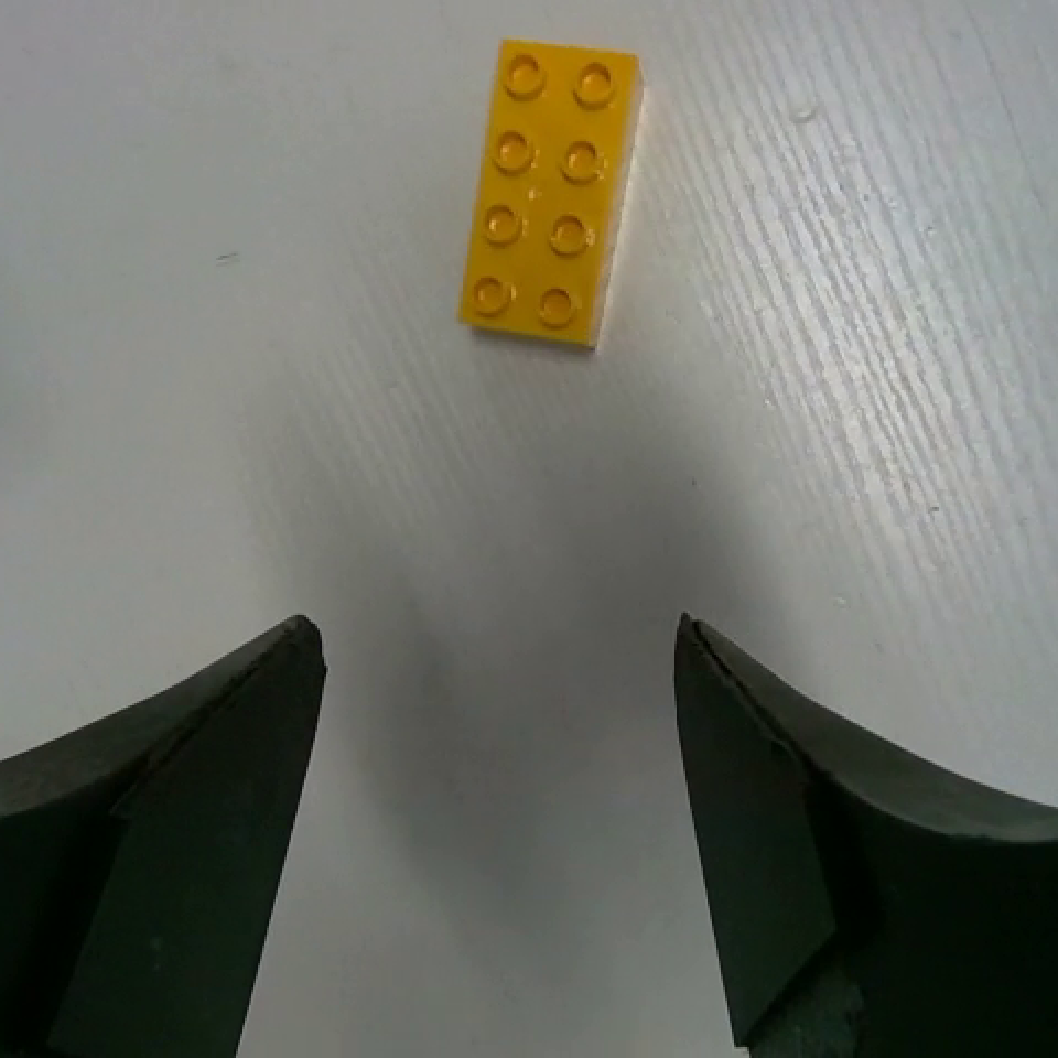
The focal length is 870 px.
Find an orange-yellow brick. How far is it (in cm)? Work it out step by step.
Location: (552, 195)
Opposite edges: (529, 339), (573, 46)
Size in the image = √((573 - 529)² + (339 - 46)²) = 296 px
Actual size ≈ 6.3 cm
Distance = focal length × actual size / size in the image = 870 × 6.3 / 296 = 18.5 cm
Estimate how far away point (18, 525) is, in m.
0.261
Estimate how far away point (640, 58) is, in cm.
20.2
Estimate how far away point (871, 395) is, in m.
0.205
